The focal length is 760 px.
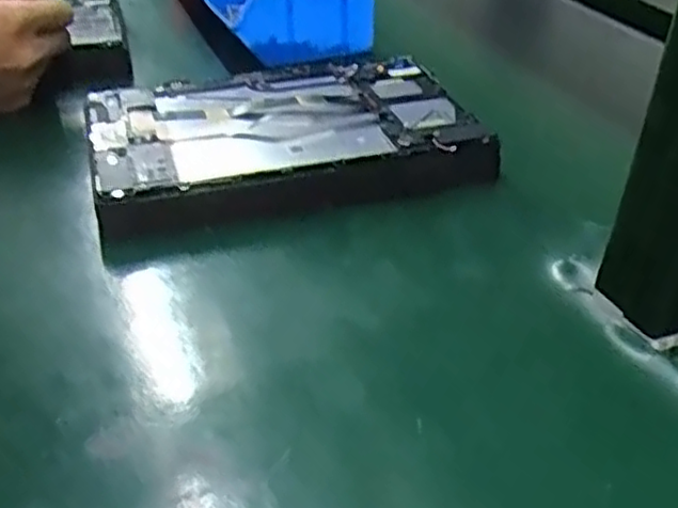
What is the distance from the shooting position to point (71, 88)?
0.576 m

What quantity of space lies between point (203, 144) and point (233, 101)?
2.44 inches

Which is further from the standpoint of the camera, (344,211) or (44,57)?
(44,57)

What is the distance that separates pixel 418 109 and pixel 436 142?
0.167 ft

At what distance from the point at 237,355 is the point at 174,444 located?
53mm

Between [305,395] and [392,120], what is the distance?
0.727ft

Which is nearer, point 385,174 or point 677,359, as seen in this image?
point 677,359

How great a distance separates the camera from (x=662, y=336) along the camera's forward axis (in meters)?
0.346

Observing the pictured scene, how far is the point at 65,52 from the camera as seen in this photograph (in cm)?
55.7

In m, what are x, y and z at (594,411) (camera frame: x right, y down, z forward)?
(0.110, 0.068, 0.328)

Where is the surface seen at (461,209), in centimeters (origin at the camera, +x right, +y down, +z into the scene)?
(7.0, -2.5, 43.5)

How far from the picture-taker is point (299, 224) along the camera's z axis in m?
0.417

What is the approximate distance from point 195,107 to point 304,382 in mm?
246

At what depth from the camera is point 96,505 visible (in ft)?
0.908

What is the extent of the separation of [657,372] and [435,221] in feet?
0.476

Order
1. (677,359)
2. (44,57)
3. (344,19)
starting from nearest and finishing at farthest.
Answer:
(677,359), (44,57), (344,19)

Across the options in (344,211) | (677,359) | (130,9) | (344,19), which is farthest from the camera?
(130,9)

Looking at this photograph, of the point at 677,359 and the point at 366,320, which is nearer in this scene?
the point at 677,359

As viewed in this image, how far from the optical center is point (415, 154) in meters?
0.445

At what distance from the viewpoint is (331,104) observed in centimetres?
50.2

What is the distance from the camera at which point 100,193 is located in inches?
15.85

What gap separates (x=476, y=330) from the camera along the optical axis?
1.206 feet

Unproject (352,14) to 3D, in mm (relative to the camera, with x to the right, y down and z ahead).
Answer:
(11, -198, 627)
